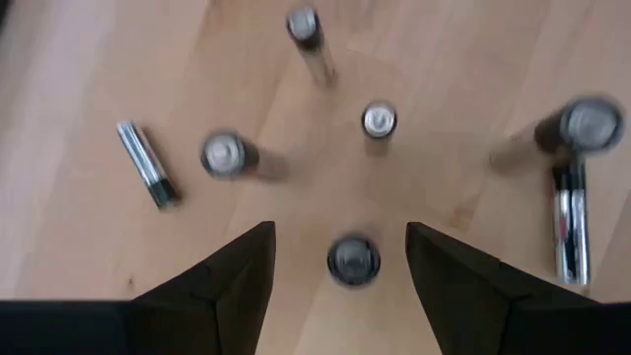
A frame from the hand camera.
### how far is the hand from the silvery battery located at <380, 113> at the finger tips
A. 1.7 in
B. 0.5 in
C. 0.2 in
D. 0.9 in
A.

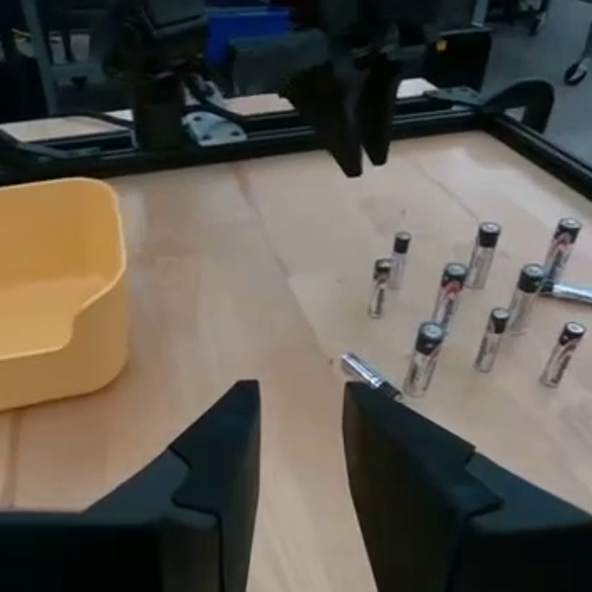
### how far is the hand from the silver battery located at <430, 329> at the finger tips
A. 7.9 in
B. 5.5 in
A.

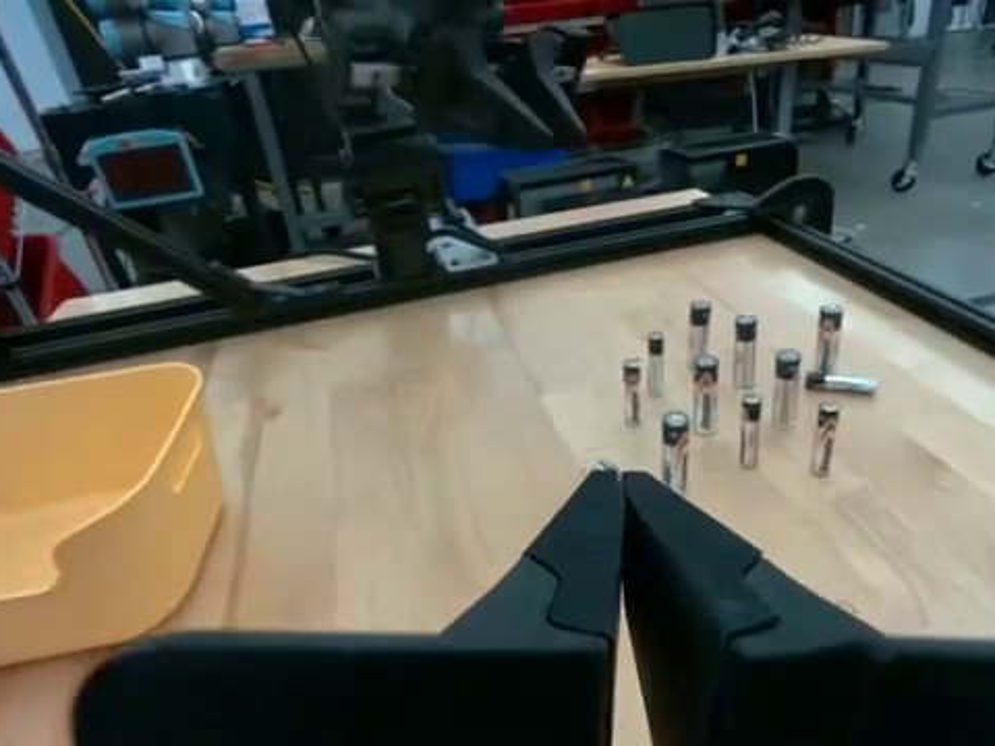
### how far is the hand from the yellow tray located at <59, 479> at the finger tips
A. 4.5 in
B. 8.6 in
C. 2.4 in
D. 16.5 in
D.

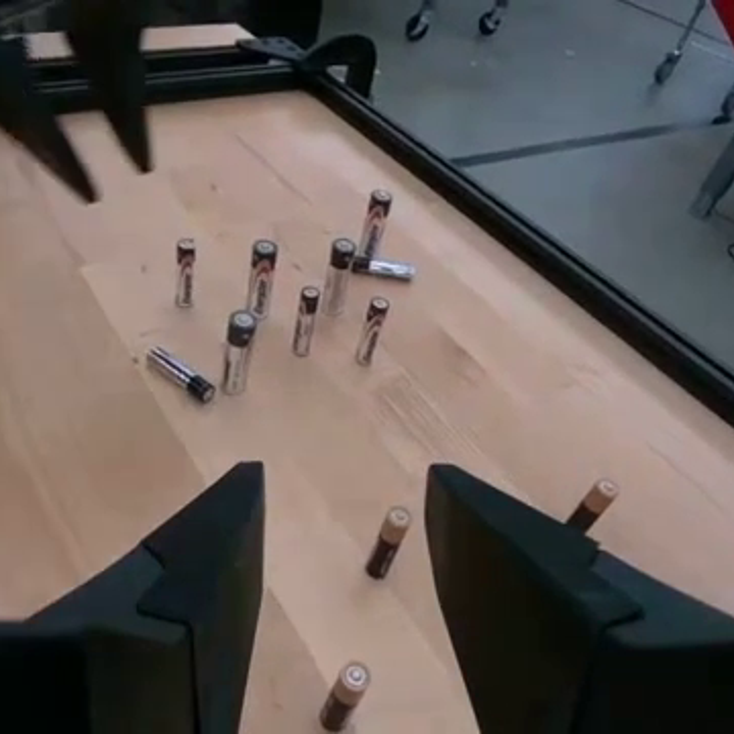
### how far is the hand from the silver battery located at <239, 335> at the finger tips
A. 6.2 in
B. 3.1 in
C. 4.4 in
D. 8.8 in
D.

